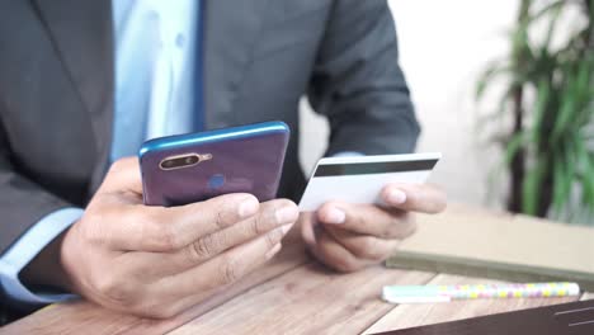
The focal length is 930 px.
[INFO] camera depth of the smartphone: 49.1 cm
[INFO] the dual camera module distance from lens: 48.0 cm
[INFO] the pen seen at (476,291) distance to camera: 58.6 cm
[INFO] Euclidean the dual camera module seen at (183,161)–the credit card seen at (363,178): 13.5 cm
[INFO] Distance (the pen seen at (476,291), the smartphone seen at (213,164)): 20.0 cm
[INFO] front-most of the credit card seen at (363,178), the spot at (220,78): the credit card seen at (363,178)
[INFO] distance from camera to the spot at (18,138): 70.0 cm
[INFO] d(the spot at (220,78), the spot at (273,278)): 20.6 cm
